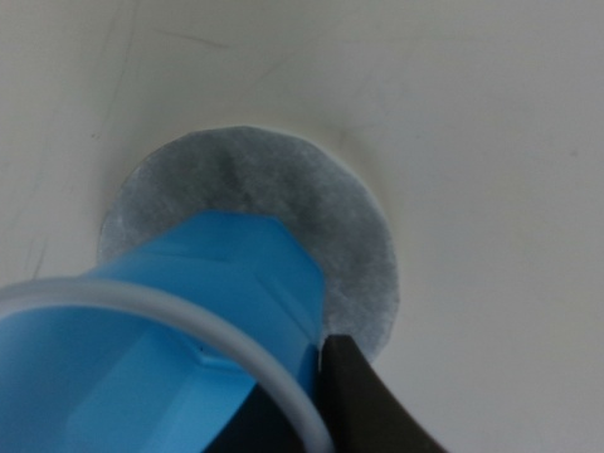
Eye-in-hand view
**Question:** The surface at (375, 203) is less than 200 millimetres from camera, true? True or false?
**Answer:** True

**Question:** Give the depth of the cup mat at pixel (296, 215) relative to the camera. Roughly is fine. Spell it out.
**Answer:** One hundred fifty-seven millimetres

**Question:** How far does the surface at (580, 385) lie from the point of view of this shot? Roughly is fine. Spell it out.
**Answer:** One hundred sixty-seven millimetres

